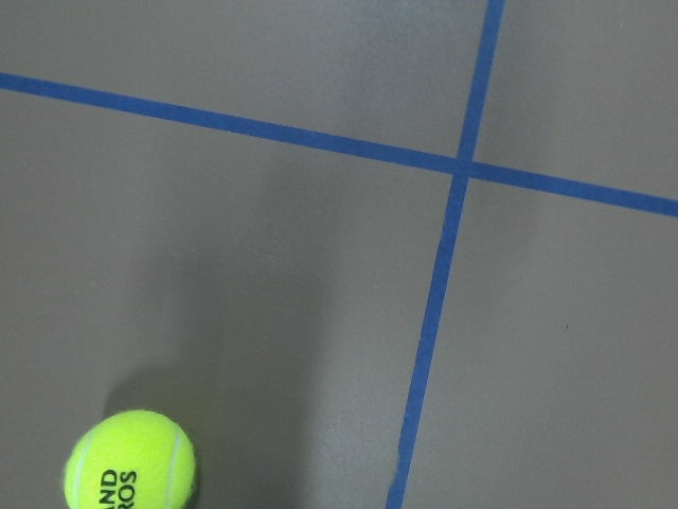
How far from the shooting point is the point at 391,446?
31.2cm

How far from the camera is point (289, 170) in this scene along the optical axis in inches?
12.39

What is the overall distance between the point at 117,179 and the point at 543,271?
0.281 metres

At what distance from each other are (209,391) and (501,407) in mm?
187

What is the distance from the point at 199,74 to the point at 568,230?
25.5cm

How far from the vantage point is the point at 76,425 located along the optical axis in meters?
0.323

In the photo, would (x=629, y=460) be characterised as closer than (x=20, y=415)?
Yes

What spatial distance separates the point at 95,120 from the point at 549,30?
29.7cm

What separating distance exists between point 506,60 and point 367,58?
88 millimetres

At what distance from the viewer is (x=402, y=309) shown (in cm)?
31.1

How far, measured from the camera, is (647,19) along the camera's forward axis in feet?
0.990

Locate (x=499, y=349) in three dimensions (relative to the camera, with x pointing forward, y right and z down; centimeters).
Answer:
(30.8, 10.1, 6.1)

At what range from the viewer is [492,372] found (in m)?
0.308

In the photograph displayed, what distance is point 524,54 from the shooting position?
0.306 m

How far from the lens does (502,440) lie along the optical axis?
1.011 feet

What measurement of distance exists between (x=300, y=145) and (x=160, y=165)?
0.304 ft

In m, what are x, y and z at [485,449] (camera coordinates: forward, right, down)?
(0.309, 0.093, 0.124)

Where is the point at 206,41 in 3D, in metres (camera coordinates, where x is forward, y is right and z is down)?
(0.317, -0.087, -0.137)

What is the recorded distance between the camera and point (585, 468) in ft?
1.001
